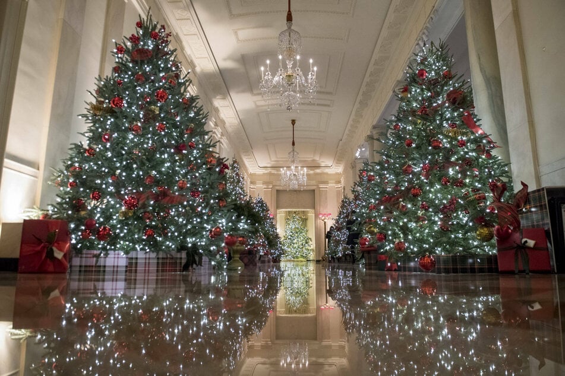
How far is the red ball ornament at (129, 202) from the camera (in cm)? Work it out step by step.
Edges: (122, 202), (138, 202)
True size ≈ 15.2 cm
Size in pixels = 138 - 122 = 16 px
Focal length ≈ 380 px
Depth = focal length × true size / size in pixels = 380 × 15.2 / 16 = 361.0 cm
